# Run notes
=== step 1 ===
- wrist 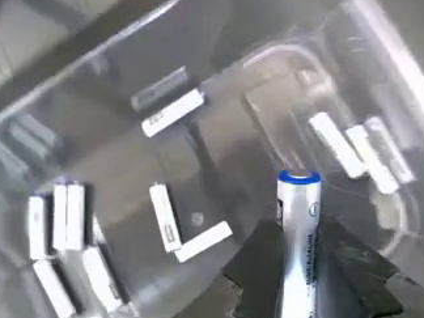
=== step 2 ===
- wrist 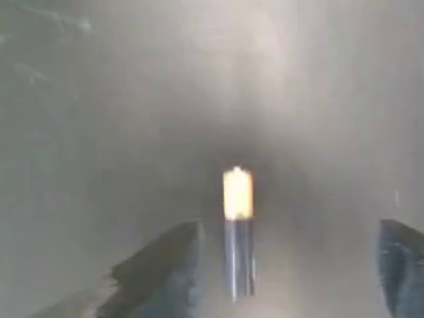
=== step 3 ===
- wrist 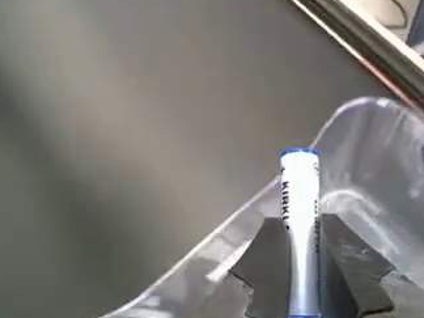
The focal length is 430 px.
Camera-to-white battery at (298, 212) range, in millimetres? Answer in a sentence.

It's 108mm away.

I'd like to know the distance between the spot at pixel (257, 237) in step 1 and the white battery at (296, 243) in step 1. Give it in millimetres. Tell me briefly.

Just about 11mm.

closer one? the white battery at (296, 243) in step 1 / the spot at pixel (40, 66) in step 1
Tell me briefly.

The white battery at (296, 243) in step 1, I think.

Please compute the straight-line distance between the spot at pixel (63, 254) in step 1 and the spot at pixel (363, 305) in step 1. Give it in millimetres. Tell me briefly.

Just about 276mm.

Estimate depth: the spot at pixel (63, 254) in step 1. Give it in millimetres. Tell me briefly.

307mm or so.

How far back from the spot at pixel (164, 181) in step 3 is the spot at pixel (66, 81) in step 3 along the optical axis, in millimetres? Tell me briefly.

Just about 66mm.

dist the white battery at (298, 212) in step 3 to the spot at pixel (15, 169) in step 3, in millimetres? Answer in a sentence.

The distance is about 352mm.

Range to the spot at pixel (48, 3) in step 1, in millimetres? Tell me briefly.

Depth: 323mm.

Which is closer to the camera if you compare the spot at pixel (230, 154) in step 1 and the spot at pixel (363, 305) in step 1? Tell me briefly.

the spot at pixel (363, 305) in step 1

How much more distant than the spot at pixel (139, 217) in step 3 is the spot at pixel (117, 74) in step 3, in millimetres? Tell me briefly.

Around 79mm, I think.

